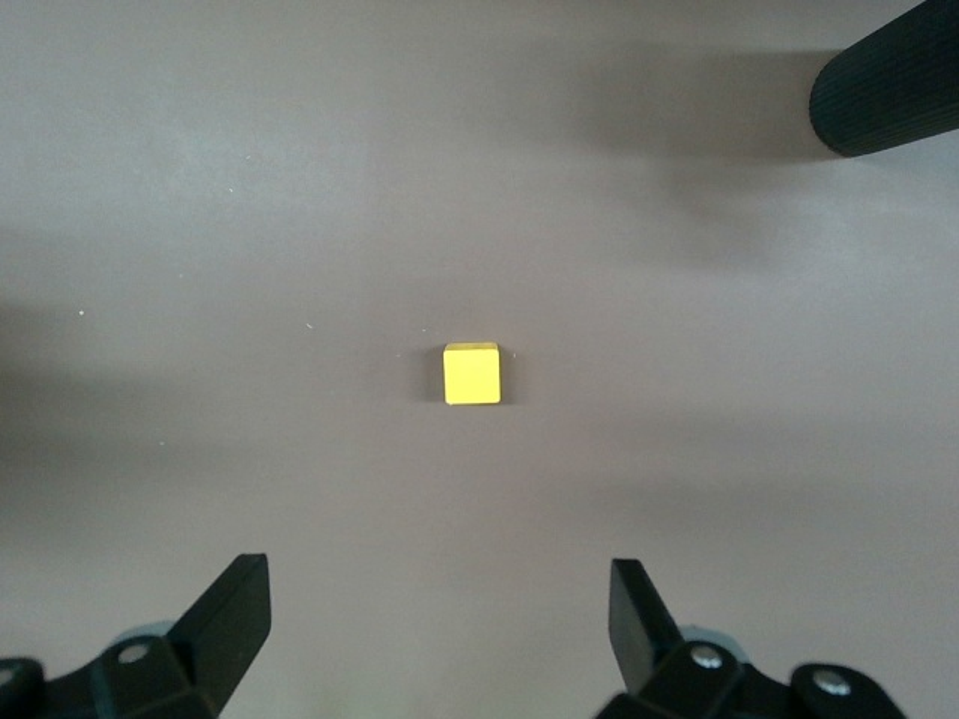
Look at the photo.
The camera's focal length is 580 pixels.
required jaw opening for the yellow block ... 5.0 centimeters
